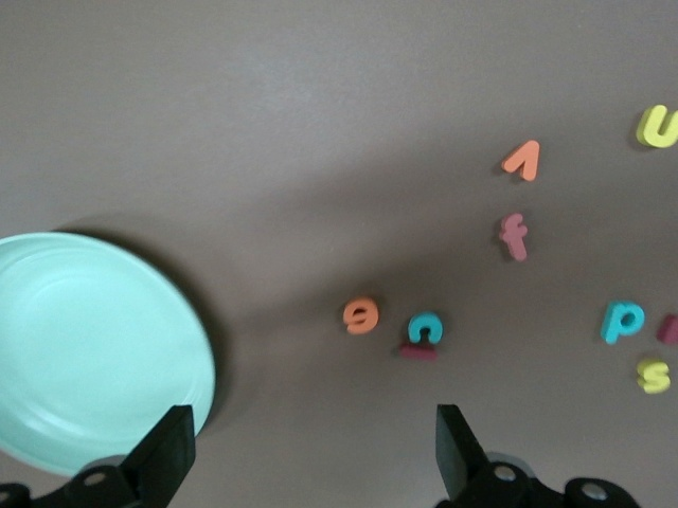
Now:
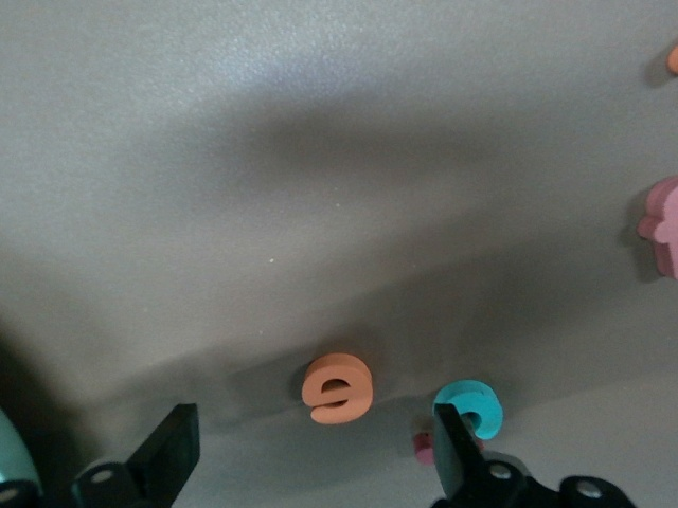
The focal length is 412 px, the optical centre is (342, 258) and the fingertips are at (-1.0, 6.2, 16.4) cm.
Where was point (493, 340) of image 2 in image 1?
[437, 290]
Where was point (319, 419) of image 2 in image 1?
[350, 331]
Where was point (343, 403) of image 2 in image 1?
[363, 322]
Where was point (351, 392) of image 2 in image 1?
[367, 316]
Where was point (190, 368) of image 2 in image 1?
[285, 302]
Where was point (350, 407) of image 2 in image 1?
[366, 324]
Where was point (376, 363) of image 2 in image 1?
[380, 302]
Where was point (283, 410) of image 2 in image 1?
[332, 326]
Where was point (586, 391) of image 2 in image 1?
[484, 318]
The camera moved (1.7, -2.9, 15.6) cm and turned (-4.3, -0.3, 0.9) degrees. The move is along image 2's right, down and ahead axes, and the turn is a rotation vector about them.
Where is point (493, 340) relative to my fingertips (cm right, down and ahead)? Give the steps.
Match in image 1: (437, 290)
Lens distortion: small
Corrected for the turn = (437, 290) rotated by (4.3, 0.3, -0.9) degrees = (439, 258)
Shift in y = 258 − 340 = -82 px
Pixels from centre = 258 − 258 = 0 px
Depth = (focal length × move down − pixels from centre × move ahead) / shift = (412 × (-2.9) − 0 × 15.6) / (-82) = (-1194.8 − 0) / (-82) = -1194.8 / (-82) = 14.6 cm
Right of the camera = (x − centre x) × depth / focal length = (493 − 342) × 14.6 / 412 = 5.4 cm
Down from the camera = (y − centre y) × depth / focal length = (340 − 258) × 14.6 / 412 = 2.9 cm
From the fingertips = (right, down, depth) − fingertips = (5.4, 2.9, 14.6) − (-1.0, 6.2, 16.4) = (6.4, -3.3, -1.8) cm
If I closed now, would that point be between the fingertips? no
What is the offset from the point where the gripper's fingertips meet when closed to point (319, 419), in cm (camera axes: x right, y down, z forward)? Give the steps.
Match in image 1: (350, 331)
Lens distortion: small
Corrected for the turn = (350, 331) rotated by (4.3, 0.3, -0.9) degrees = (353, 299)
Shift in y = 299 − 419 = -120 px
Pixels from centre = 299 − 258 = 41 px
Depth = (focal length × move down − pixels from centre × move ahead) / shift = (412 × (-2.9) − 41 × 15.6) / (-120) = (-1194.8 − 639.6) / (-120) = -1834.4 / (-120) = 15.3 cm
Right of the camera = (x − centre x) × depth / focal length = (319 − 342) × 15.3 / 412 = -0.9 cm
Down from the camera = (y − centre y) × depth / focal length = (419 − 258) × 15.3 / 412 = 6.0 cm
From the fingertips = (right, down, depth) − fingertips = (-0.9, 6.0, 15.3) − (-1.0, 6.2, 16.4) = (0.1, -0.2, -1.1) cm
If I closed now, would that point be between the fingertips? yes
